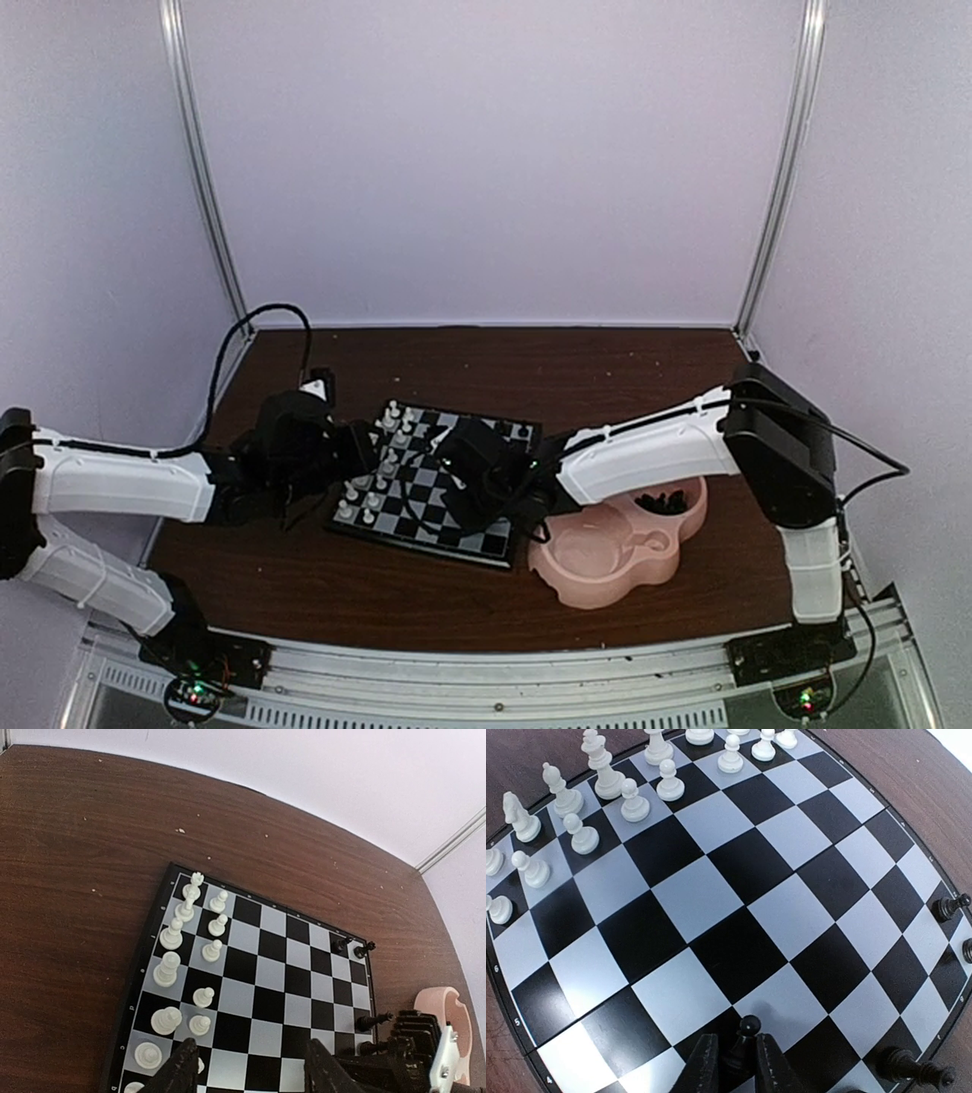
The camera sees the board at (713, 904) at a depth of 12 centimeters.
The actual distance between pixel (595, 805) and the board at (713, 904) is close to 9 centimeters.
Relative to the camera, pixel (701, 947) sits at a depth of 11 centimeters.
